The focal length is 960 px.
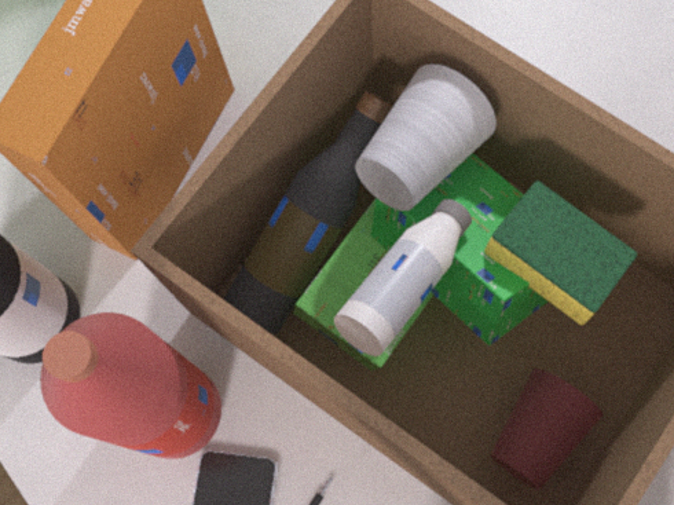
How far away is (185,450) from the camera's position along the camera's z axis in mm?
858

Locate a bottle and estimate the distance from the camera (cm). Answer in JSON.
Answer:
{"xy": [402, 280], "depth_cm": 72.0}

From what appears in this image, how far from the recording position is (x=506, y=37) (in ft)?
3.26

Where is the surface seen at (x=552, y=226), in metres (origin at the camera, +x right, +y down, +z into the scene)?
(0.169, -0.021, 0.749)

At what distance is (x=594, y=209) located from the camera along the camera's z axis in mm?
874

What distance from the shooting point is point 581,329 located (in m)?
0.90

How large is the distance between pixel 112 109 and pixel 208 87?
0.588 ft

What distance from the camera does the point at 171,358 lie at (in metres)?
0.71

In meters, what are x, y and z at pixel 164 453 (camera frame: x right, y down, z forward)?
(-0.147, 0.172, 0.833)

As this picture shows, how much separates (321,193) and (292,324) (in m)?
0.15

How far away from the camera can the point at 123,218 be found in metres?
0.87

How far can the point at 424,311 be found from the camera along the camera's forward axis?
3.010 feet

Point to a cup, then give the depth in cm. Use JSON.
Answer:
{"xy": [425, 136], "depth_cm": 76.3}

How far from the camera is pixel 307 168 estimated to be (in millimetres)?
853
